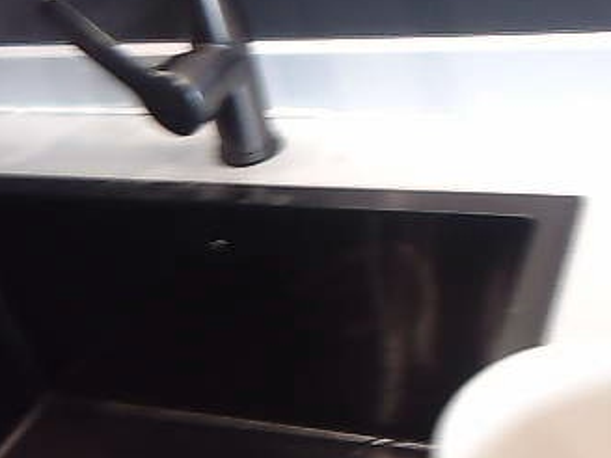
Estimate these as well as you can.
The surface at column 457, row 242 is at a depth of 19.5 inches.
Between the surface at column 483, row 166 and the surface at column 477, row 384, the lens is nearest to the surface at column 477, row 384.
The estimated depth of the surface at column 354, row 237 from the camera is 20.7 inches.
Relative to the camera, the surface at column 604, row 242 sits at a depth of 17.8 inches.
